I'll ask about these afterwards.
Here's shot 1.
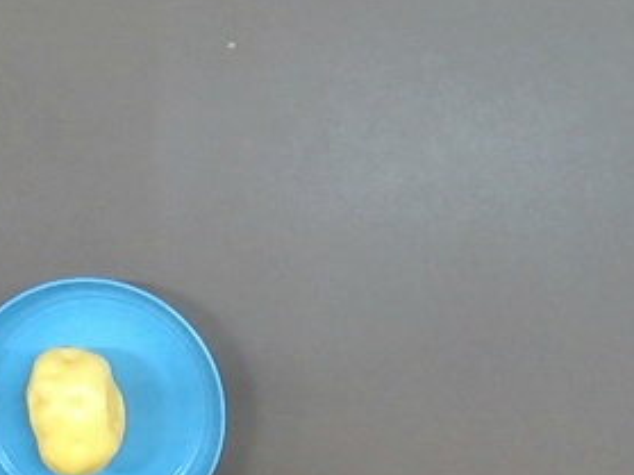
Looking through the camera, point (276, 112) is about 64.9 centimetres away.
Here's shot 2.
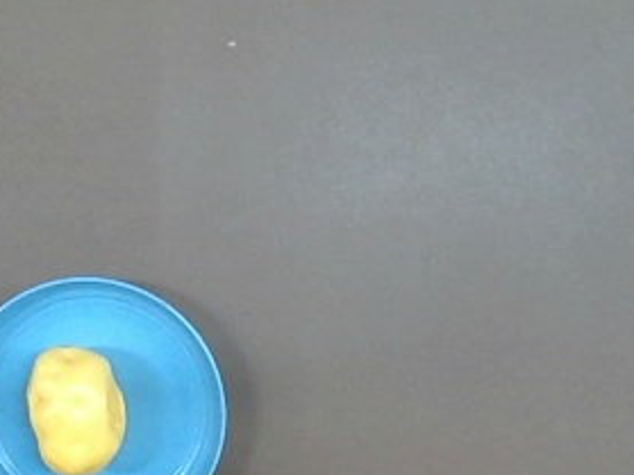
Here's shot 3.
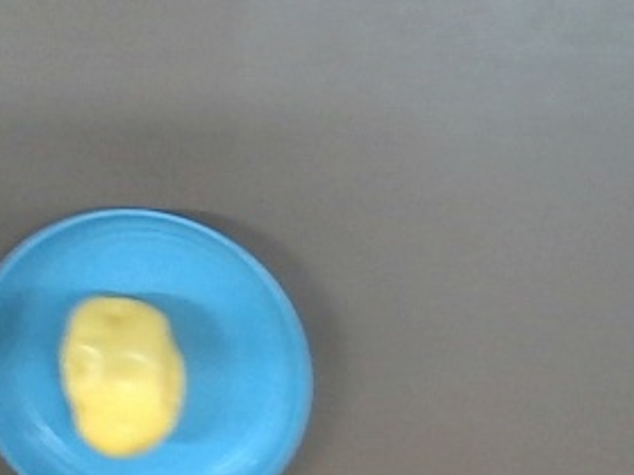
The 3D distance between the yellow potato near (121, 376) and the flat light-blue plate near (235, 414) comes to 8.4 centimetres.
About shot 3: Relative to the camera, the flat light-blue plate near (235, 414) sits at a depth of 52.4 centimetres.
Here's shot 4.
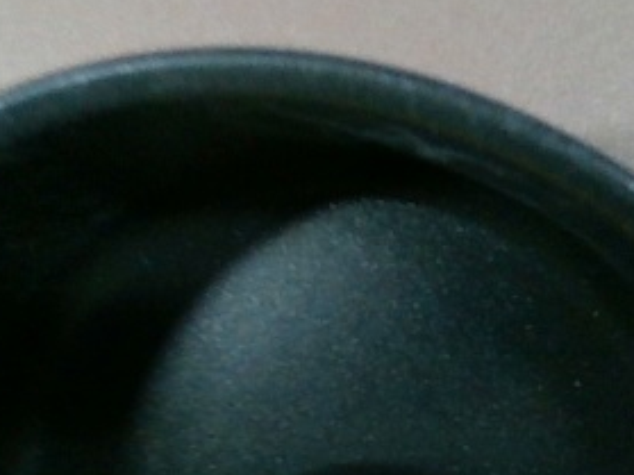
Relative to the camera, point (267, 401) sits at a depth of 19.2 centimetres.
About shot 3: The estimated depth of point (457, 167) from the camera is 49.8 centimetres.
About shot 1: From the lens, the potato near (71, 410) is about 58.7 centimetres away.
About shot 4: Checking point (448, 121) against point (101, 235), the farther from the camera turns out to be point (101, 235).
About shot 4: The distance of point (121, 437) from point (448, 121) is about 13.3 centimetres.
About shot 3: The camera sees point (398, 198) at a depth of 50.3 centimetres.
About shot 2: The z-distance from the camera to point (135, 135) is 64.6 centimetres.
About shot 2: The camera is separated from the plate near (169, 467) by 63.5 centimetres.
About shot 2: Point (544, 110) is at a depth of 65.2 centimetres.
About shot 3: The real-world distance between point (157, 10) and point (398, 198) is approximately 16.5 centimetres.
